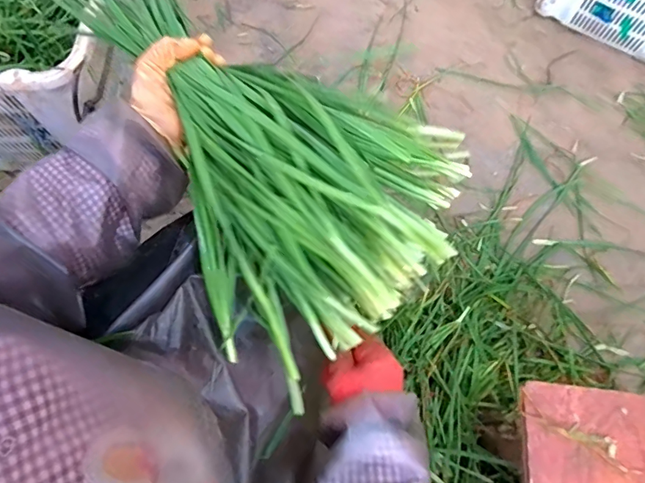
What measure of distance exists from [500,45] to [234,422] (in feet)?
4.056

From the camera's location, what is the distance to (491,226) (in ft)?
3.475

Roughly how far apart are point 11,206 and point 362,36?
110.1 cm

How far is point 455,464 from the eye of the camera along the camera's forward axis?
646 millimetres

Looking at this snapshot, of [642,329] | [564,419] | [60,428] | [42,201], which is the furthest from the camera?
[642,329]

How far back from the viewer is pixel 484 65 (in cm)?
124.0

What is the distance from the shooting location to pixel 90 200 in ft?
1.296

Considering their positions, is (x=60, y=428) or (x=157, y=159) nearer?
(x=60, y=428)

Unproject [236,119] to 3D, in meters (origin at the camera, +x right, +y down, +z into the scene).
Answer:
(-0.078, -0.109, 0.406)

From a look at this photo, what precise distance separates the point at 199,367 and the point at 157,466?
143 mm

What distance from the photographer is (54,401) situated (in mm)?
231

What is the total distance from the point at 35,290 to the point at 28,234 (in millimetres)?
55

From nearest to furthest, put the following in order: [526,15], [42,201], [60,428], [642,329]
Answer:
[60,428], [42,201], [642,329], [526,15]

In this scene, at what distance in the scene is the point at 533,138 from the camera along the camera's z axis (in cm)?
116.6

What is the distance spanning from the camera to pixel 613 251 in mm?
1060

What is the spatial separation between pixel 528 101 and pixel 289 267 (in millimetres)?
1041

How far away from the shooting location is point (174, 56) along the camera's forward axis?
1.460 ft

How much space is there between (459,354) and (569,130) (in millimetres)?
705

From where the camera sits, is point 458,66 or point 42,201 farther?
point 458,66

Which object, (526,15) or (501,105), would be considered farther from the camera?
(526,15)

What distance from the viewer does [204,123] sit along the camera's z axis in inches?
16.43

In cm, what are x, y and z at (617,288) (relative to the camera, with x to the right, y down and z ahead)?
(62.1, 9.8, 103.6)

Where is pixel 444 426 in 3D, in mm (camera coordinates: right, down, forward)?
(172, 265, 689)
